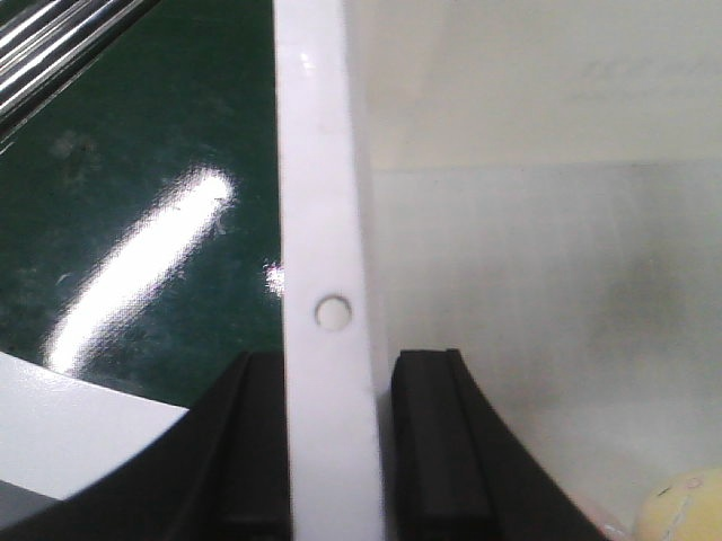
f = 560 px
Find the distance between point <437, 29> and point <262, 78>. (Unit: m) approximately 0.306 metres
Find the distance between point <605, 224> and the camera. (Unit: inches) approximately 13.8 inches
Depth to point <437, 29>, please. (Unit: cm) approximately 22.4 centimetres
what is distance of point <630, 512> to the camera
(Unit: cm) approximately 29.0 centimetres
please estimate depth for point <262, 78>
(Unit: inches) approximately 19.7 inches
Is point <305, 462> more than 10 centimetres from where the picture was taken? no
